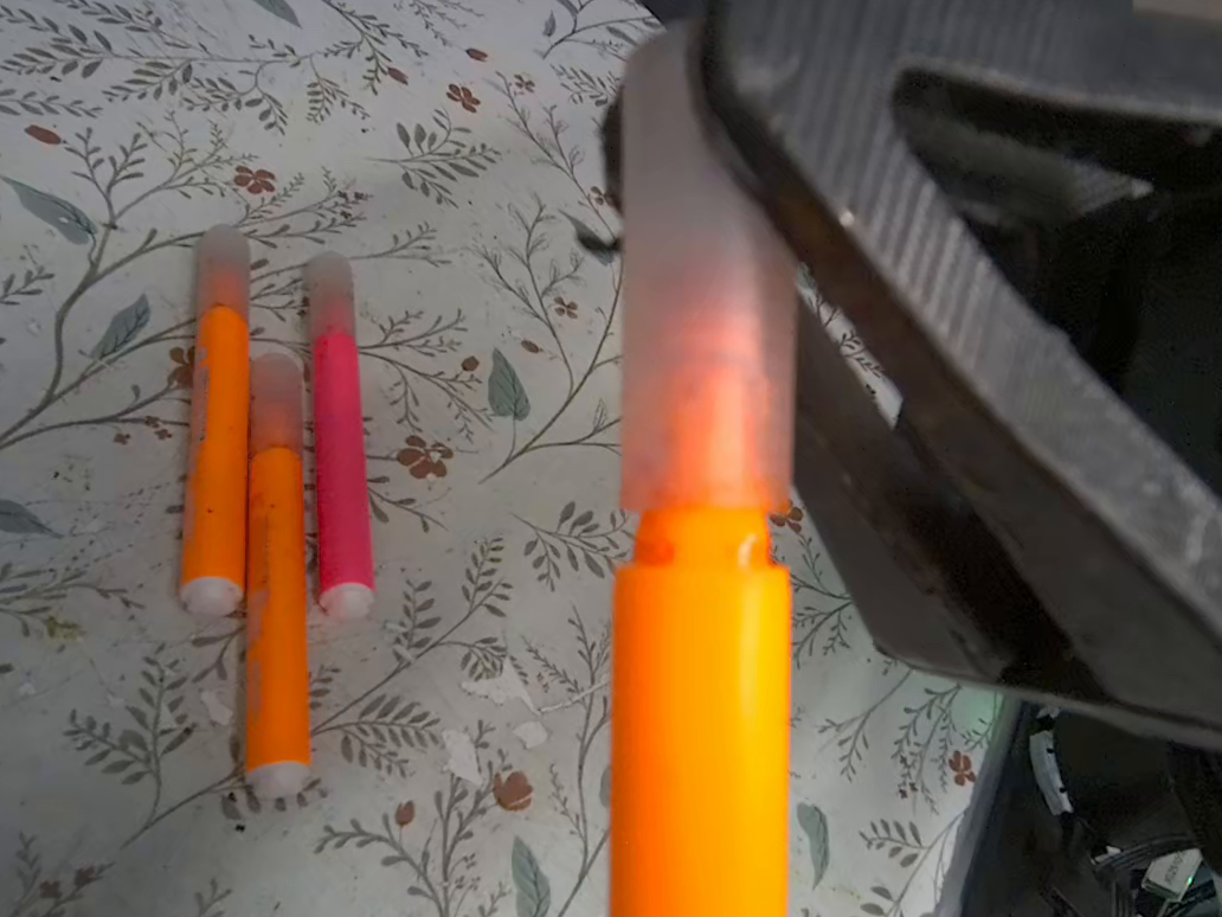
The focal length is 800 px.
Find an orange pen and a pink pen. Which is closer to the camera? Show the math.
Orange pen: at (702, 597), depth ≈ 6.5 cm
Pink pen: at (340, 429), depth ≈ 26.3 cm
Compare the depths: 6.5 < 26.3
Closer to the camera: orange pen
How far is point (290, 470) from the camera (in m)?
0.246
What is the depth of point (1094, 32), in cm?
7.1
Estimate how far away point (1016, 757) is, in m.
0.362
